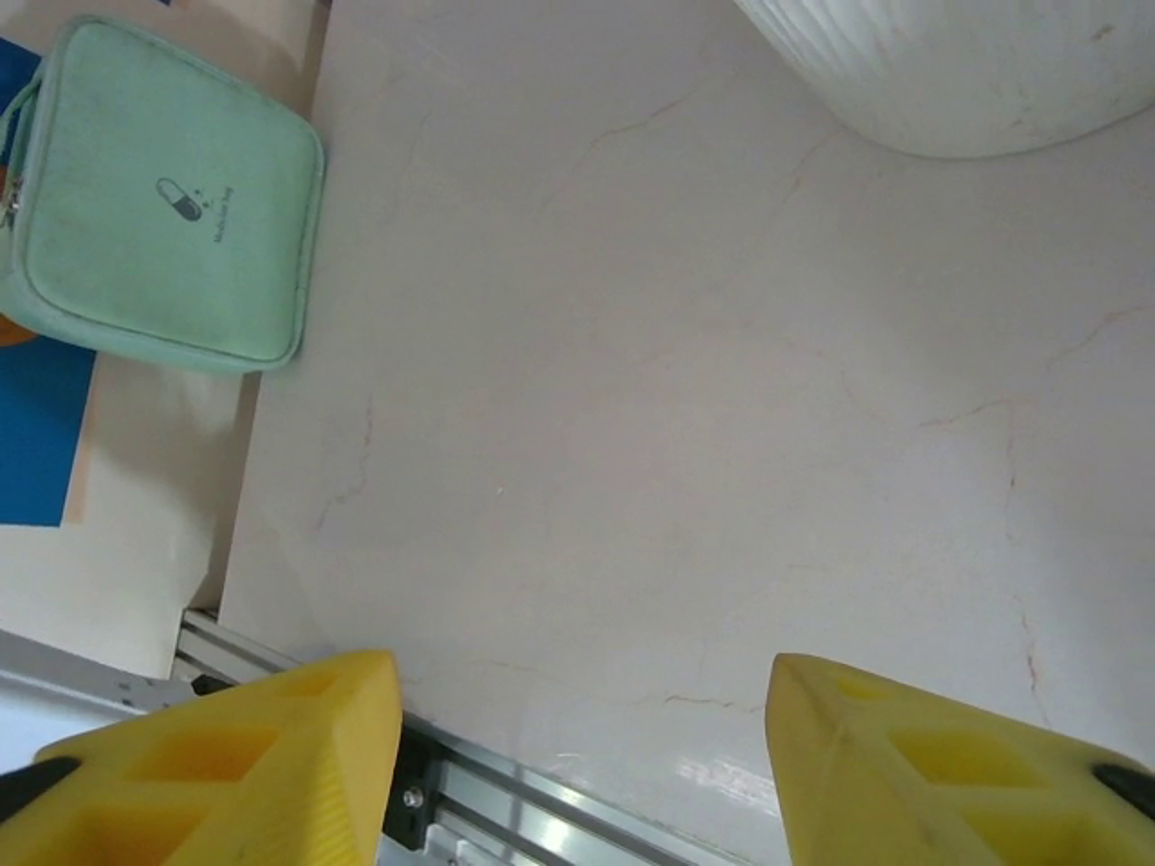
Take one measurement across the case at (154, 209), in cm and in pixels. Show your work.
True size ≈ 26.3 cm
Endpoints: (135, 356), (176, 47)
Size in pixels = √((176 - 135)² + (356 - 47)²) = 312 px
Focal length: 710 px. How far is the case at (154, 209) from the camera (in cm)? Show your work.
Depth = focal length × true size / size in pixels = 710 × 26.3 / 312 = 59.8 cm
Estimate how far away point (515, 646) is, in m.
0.451
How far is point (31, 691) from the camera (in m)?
0.317
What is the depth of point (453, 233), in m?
0.560
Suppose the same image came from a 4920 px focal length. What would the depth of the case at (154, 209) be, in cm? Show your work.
Depth = focal length × true size / size in pixels = 4920 × 26.3 / 312 = 414.7 cm
